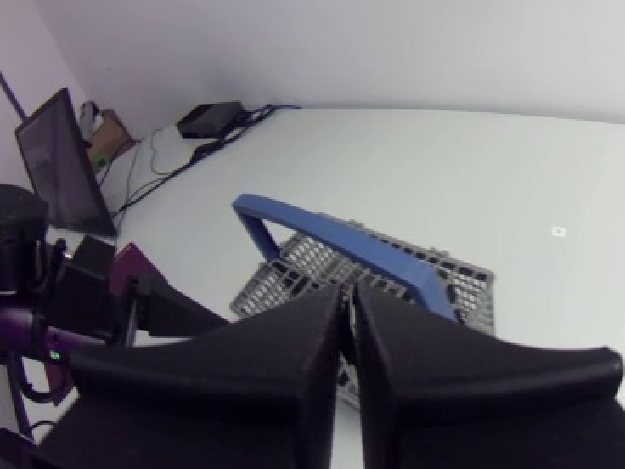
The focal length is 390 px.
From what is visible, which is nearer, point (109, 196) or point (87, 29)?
point (109, 196)

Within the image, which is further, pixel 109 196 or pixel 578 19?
pixel 109 196

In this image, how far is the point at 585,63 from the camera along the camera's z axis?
0.46m

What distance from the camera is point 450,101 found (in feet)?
2.27

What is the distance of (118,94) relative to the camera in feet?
5.77

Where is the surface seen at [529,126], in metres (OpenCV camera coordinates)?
(0.368, -0.179, 0.567)

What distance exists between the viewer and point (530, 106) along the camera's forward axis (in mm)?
587

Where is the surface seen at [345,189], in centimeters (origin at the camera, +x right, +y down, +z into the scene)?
(5.6, -7.7, 65.5)

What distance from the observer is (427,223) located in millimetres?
524

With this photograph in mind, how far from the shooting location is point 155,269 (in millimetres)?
717

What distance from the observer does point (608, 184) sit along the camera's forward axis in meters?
0.41

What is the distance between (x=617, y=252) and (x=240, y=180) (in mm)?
715

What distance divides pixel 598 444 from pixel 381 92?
0.83 meters

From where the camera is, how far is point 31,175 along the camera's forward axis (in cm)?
114.3

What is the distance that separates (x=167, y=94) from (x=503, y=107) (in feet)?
4.19

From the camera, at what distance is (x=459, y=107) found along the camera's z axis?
0.69 m

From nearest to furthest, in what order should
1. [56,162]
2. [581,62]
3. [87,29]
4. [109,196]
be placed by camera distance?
[581,62] → [56,162] → [109,196] → [87,29]

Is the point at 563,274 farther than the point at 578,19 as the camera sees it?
No

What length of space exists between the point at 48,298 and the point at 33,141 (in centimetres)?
111.3

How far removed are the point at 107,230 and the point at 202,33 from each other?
0.62m

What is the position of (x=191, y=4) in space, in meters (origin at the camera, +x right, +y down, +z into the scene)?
(-0.365, -0.638, 0.920)

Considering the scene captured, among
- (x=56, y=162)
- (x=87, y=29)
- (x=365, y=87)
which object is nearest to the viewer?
(x=365, y=87)

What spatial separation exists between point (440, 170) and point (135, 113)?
1713 mm
